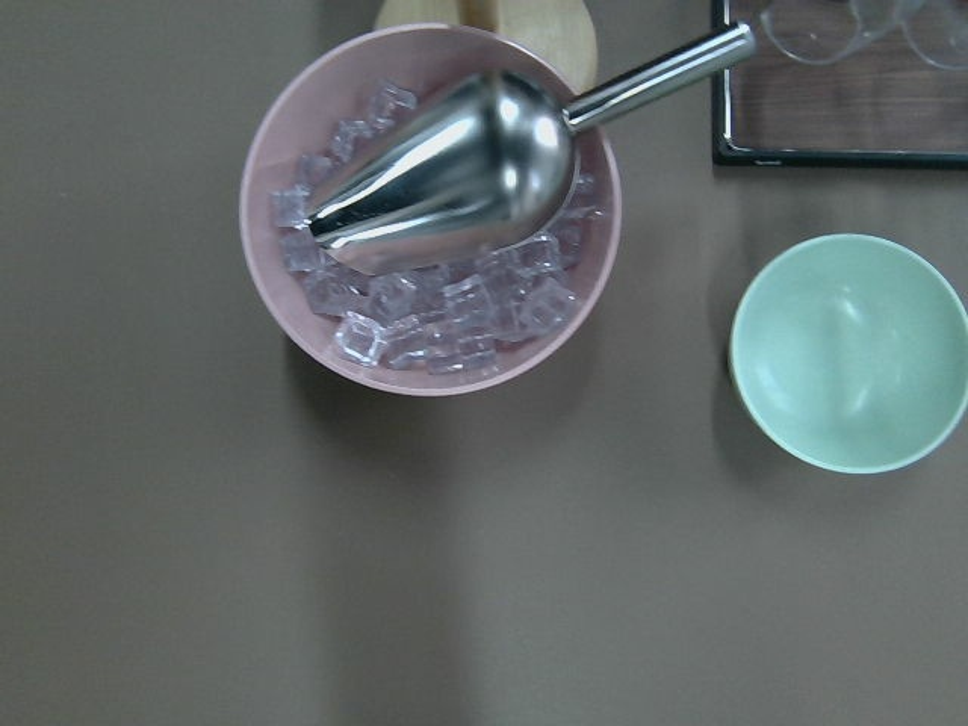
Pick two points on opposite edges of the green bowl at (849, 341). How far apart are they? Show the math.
Actual span ≈ 13.7 cm
Edge pixels: (848, 235), (848, 472)
Span in the image = 472 − 235 = 237 px
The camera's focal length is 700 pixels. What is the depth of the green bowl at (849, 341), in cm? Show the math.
Distance from the camera = focal length × actual span ÷ span in the image = 700 × 13.7 ÷ 237 = 40.5 cm
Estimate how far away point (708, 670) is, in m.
0.431
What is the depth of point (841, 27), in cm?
46.6
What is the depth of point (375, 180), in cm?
36.9
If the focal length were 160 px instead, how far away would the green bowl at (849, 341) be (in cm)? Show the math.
Distance from the camera = focal length × actual span ÷ span in the image = 160 × 13.7 ÷ 237 = 9.2 cm
